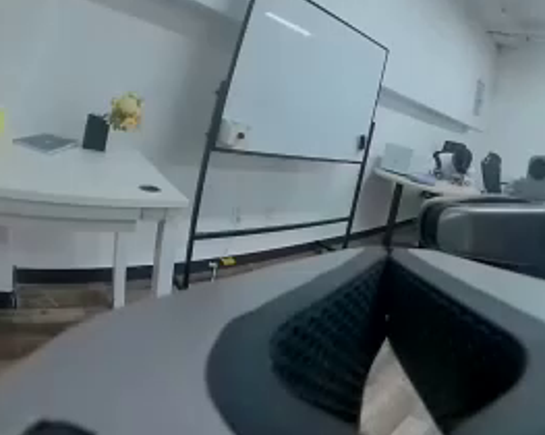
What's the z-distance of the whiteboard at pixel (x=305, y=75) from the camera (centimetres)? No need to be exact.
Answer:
162 centimetres, roughly.
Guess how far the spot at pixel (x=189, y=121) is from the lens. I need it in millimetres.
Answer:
1669 millimetres.
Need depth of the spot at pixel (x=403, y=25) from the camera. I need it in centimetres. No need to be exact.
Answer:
That's 216 centimetres.
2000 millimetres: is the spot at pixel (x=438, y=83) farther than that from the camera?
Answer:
Yes
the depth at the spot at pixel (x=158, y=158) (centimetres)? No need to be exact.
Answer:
166 centimetres from the camera.
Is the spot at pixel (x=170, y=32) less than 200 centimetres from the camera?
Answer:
Yes
